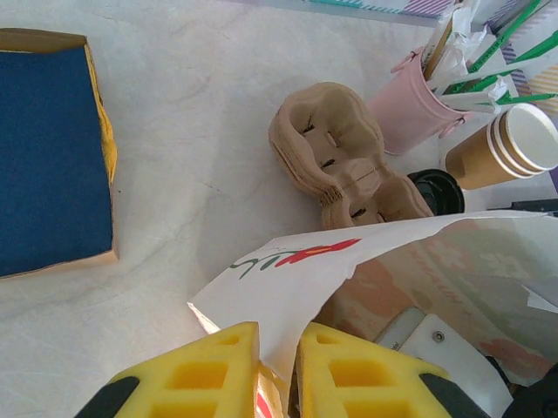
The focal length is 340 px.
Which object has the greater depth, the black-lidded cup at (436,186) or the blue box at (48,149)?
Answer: the black-lidded cup
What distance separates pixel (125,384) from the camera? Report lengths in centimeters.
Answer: approx. 6.0 cm
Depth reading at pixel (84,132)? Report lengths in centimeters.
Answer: approx. 30.8 cm
